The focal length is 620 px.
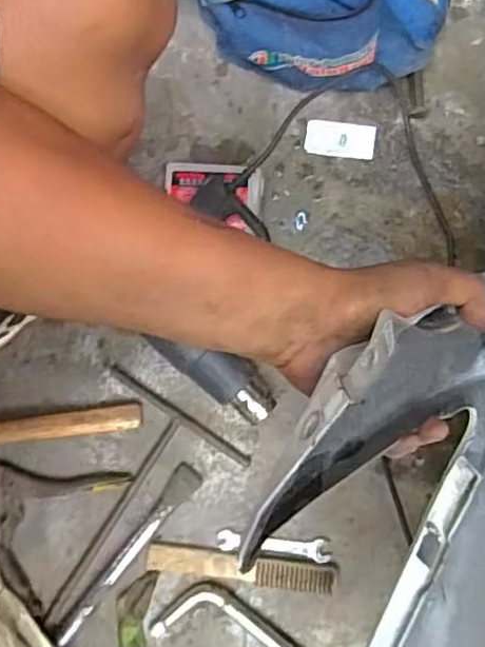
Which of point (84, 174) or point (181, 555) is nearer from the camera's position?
point (84, 174)

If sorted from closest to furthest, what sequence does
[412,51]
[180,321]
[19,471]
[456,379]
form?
[180,321] → [456,379] → [412,51] → [19,471]

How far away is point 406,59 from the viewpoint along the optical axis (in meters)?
0.66

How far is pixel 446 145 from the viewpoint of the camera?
69.3cm

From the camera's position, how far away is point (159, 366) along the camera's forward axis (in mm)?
727

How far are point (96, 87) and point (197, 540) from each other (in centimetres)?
51.5

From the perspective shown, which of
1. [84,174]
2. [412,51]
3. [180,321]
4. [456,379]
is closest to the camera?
[84,174]

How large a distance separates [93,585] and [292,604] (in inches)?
8.14

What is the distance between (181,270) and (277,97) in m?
0.45

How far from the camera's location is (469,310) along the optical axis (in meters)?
0.38

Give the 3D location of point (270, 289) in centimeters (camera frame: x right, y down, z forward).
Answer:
(1.7, -2.1, 35.5)

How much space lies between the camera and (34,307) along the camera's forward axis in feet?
1.11

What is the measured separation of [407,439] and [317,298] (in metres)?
0.12

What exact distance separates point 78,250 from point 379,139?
0.48 meters

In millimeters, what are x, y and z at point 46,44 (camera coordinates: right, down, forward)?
(-103, -147, 320)

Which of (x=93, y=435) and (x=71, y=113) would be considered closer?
(x=71, y=113)

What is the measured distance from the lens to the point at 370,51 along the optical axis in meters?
0.63

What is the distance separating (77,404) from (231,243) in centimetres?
43.6

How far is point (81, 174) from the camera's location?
0.31 metres

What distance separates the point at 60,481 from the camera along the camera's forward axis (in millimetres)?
728

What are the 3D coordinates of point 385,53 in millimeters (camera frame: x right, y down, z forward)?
(160, -305, 647)

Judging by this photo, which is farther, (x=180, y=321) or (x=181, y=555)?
(x=181, y=555)

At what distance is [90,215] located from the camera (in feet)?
1.02
